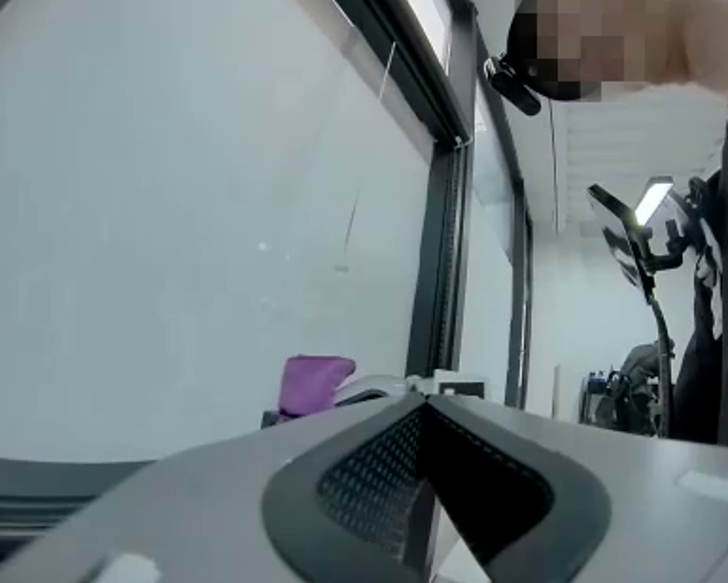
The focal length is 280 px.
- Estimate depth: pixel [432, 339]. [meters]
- ~0.635 meters
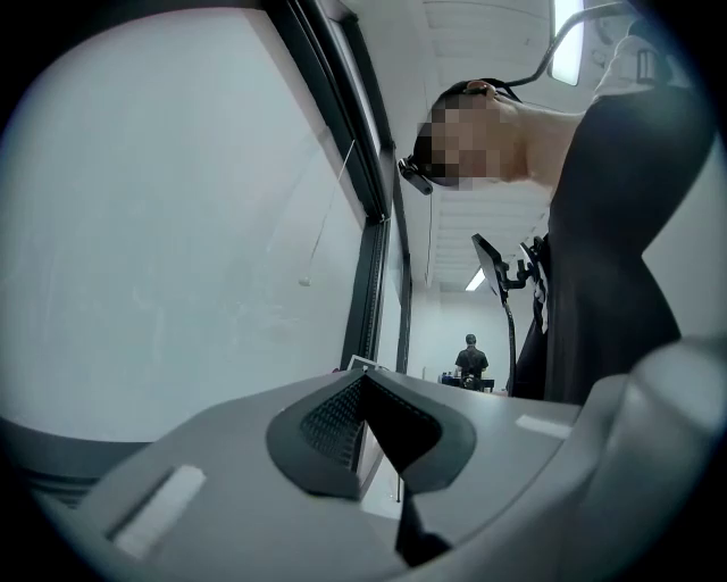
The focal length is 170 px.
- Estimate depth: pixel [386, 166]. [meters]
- ~0.963 meters
